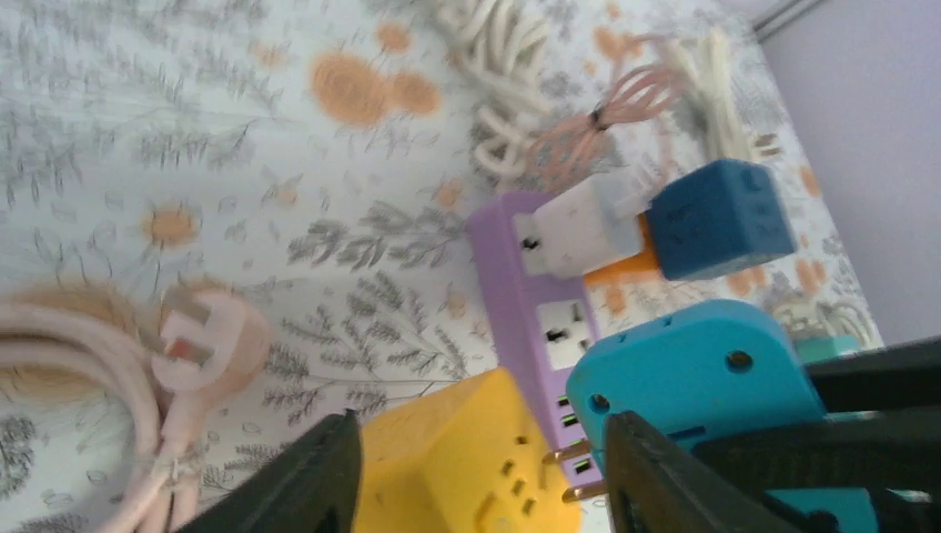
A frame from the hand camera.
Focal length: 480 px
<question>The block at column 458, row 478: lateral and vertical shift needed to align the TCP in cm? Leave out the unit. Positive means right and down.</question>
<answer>(-0.5, 2.8)</answer>
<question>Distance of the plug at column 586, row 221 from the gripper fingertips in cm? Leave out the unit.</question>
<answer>15.8</answer>
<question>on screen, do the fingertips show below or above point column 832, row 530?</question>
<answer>Above.</answer>
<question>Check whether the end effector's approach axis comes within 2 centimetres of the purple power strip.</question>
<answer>Nope.</answer>
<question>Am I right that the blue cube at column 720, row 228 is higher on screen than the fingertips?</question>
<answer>Yep.</answer>
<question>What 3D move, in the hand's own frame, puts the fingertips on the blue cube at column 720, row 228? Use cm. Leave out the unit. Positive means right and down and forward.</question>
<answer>(13.9, 2.6, 18.9)</answer>
